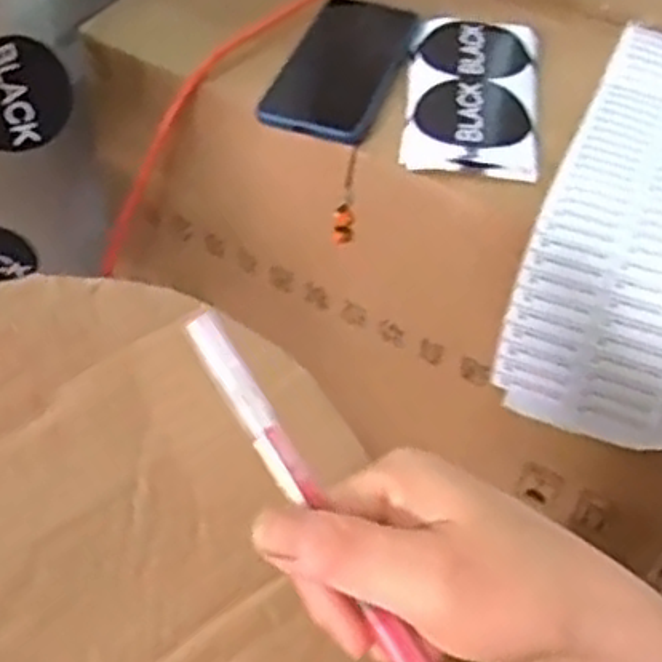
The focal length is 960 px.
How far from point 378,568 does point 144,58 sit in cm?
52.3

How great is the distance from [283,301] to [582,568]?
0.486 meters

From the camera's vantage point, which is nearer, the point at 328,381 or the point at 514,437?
the point at 514,437

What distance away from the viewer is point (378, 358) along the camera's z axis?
751 millimetres

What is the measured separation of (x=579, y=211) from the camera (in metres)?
0.602

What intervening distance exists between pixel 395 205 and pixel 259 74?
14.4 cm

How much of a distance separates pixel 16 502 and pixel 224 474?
0.075 m

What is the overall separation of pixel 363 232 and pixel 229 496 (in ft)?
1.151

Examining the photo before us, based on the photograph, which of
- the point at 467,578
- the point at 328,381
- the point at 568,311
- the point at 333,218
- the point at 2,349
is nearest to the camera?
the point at 467,578

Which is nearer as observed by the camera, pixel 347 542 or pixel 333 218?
pixel 347 542

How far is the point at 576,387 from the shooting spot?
598 millimetres

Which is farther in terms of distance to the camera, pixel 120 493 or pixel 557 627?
pixel 120 493

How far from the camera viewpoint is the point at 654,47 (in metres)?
0.721

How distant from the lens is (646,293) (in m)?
0.573

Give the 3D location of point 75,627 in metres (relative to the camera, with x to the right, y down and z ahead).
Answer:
(-0.085, 0.098, 0.327)

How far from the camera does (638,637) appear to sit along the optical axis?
0.307 m

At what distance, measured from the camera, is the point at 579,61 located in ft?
2.496

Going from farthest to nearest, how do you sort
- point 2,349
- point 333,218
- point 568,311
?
point 333,218 > point 568,311 > point 2,349

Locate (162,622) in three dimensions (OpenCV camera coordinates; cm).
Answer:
(-5.9, 10.1, 34.2)

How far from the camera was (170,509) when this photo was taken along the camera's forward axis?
1.147 feet

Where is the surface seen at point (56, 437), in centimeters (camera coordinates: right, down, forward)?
(-9.3, 3.6, 33.1)

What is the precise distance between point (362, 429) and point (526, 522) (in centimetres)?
50.4

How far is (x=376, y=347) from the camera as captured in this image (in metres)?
0.745
